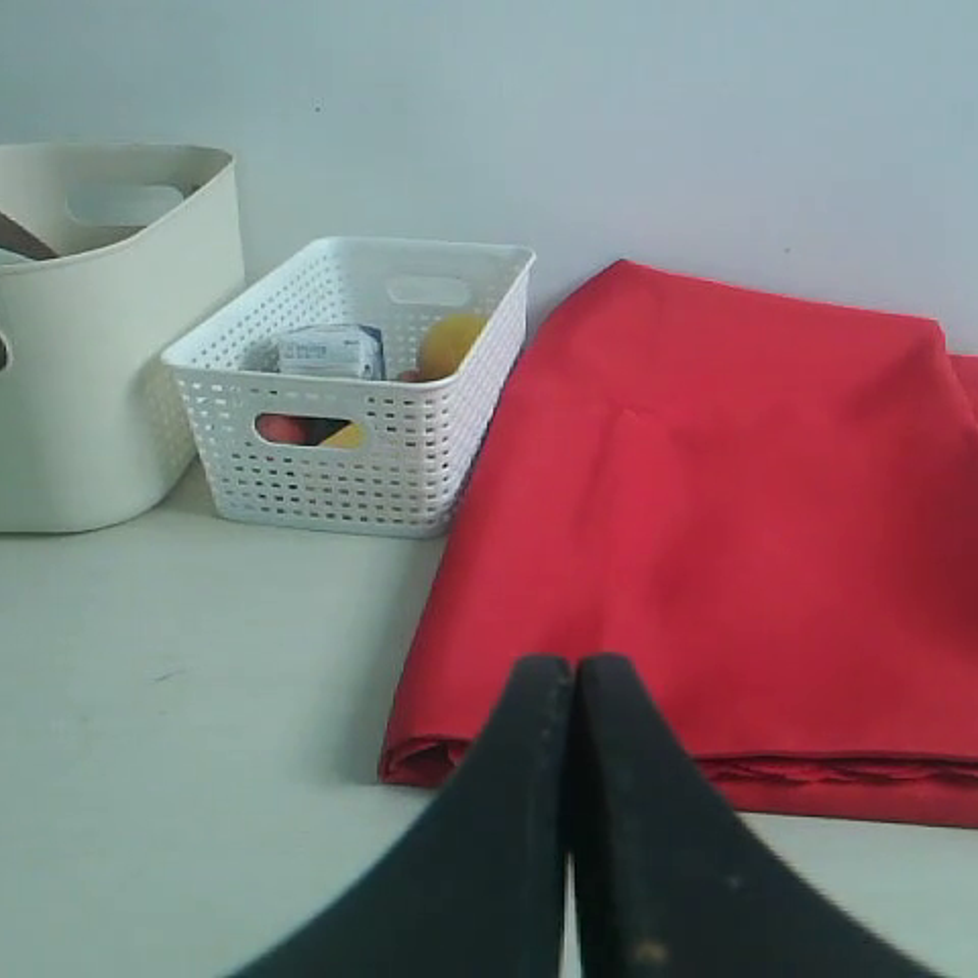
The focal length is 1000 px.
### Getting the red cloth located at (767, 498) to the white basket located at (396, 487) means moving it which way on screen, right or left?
Left.

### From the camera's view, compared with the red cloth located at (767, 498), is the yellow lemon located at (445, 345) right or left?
Left.

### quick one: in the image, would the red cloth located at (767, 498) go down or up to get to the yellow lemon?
Up.

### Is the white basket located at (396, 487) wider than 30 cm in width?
No.

